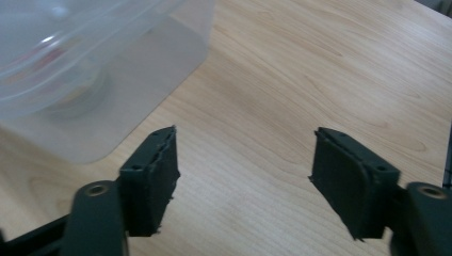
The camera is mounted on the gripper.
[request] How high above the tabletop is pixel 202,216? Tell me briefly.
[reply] It's 0.0 inches up.
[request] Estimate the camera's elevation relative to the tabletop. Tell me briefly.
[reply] It's 7.4 inches up.
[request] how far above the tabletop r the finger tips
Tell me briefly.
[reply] I'd estimate 3.4 inches.
